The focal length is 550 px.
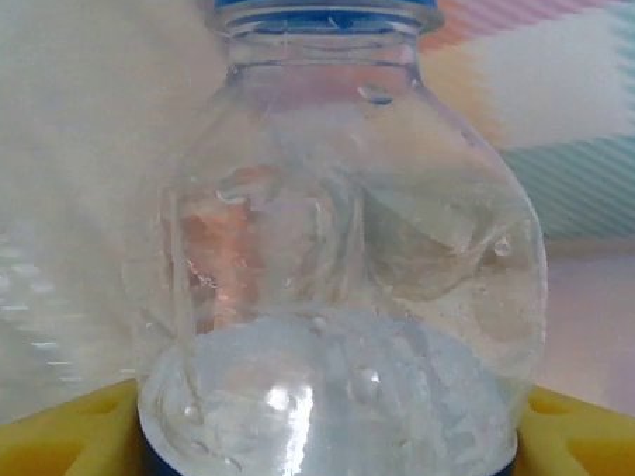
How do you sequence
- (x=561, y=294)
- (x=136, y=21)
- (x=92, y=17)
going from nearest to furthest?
(x=92, y=17)
(x=136, y=21)
(x=561, y=294)

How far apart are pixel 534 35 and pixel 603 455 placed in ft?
1.01

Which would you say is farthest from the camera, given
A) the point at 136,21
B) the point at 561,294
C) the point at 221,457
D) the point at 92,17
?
the point at 561,294

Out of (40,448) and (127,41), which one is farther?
(127,41)

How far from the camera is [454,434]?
68 mm

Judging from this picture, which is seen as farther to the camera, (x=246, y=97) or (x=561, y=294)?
(x=561, y=294)

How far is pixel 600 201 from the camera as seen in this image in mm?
386

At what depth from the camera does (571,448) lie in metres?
0.07

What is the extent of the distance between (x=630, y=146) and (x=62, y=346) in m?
0.36

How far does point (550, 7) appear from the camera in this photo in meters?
0.31

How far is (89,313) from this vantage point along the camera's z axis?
31.5 cm

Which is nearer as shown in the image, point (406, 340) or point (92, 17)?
point (406, 340)

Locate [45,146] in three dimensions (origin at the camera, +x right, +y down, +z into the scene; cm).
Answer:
(-14.8, -5.0, 29.6)

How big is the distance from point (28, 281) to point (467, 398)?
10.85 inches

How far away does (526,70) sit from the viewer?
13.43 inches

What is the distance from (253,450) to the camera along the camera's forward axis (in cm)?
6.6

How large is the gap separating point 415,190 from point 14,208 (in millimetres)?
268

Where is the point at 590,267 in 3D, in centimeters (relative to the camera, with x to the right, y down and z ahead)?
(20.4, 2.2, 41.2)

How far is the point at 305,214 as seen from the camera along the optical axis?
0.241ft

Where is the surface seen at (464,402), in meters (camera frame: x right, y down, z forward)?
(0.018, 0.021, 0.071)

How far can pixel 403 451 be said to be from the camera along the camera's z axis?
0.07 m

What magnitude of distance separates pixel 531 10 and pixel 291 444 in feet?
1.05

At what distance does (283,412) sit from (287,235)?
22 millimetres
